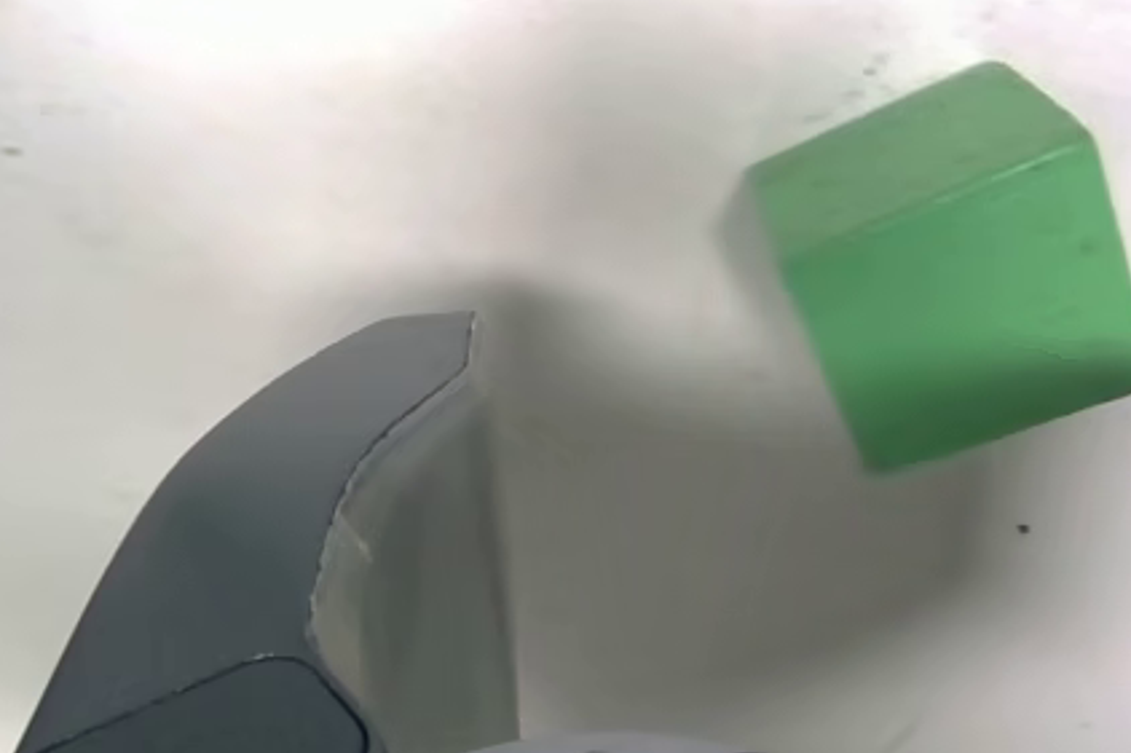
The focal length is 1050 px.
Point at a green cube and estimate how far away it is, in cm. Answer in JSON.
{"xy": [944, 229], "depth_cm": 13.2}
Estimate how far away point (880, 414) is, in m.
0.147
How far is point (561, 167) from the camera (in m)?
0.176
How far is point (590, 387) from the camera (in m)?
0.197
